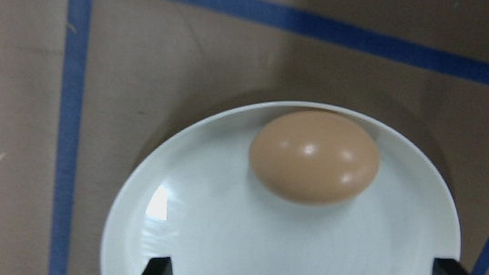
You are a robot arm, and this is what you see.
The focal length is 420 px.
(1) What's the grasp width for the egg at [316, 156]?
Solution: I'd put it at 56 millimetres.
(2) please estimate depth for the egg at [316, 156]
Solution: About 175 millimetres from the camera.
